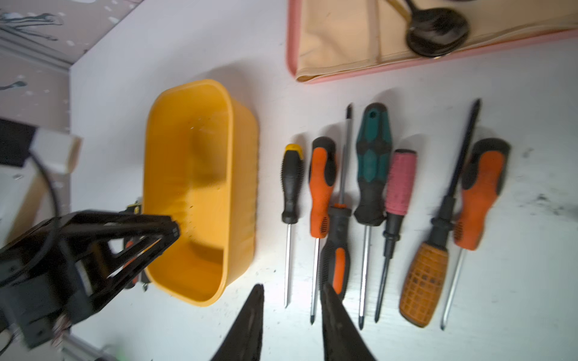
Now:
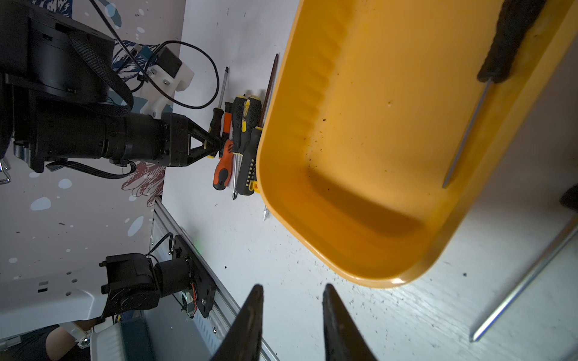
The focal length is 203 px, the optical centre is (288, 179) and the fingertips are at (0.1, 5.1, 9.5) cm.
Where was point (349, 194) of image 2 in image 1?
[216, 250]
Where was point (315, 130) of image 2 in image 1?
[188, 215]
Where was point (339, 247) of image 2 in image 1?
[204, 288]
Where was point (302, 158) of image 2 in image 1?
[184, 237]
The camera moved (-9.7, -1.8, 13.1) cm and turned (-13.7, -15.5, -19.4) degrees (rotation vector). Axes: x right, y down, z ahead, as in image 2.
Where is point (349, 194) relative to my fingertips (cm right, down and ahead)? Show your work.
In image 1: (216, 250)
Lens distortion: small
Corrected for the turn = (216, 250) rotated by (13.7, 15.5, 19.4) degrees = (265, 181)
Shift in x = 265 - 349 = -84 px
Pixels from centre = 265 - 288 = -23 px
Depth = (focal length * move right - pixels from centre * move ahead) / shift = (203 * (-9.7) - (-23) * 13.1) / (-84) = (-1969.1 - (-301.3)) / (-84) = -1667.8 / (-84) = 19.9 cm
Right of the camera = (x - centre x) * depth / focal length = (349 - 288) * 19.9 / 203 = 6.0 cm
Down from the camera = (y - centre y) * depth / focal length = (194 - 179) * 19.9 / 203 = 1.5 cm
Offset = (right, down, depth) - fingertips = (6.0, 1.5, 19.9) - (0.1, 5.1, 9.5) = (5.9, -3.6, 10.4) cm
Between the fingers? no
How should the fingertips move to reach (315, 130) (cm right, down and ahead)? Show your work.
In image 1: (188, 215)
Lens distortion: small
Corrected for the turn = (188, 215) rotated by (13.7, 15.5, 19.4) degrees = (251, 142)
Shift in x = 251 - 315 = -64 px
Pixels from centre = 251 - 288 = -37 px
Depth = (focal length * move right - pixels from centre * move ahead) / shift = (203 * (-9.7) - (-37) * 13.1) / (-64) = (-1969.1 - (-484.7)) / (-64) = -1484.4 / (-64) = 23.2 cm
Right of the camera: about 3.1 cm
Down from the camera: about -5.2 cm
Offset = (right, down, depth) - fingertips = (3.1, -5.2, 23.2) - (0.1, 5.1, 9.5) = (3.0, -10.3, 13.7) cm
Between the fingers? no
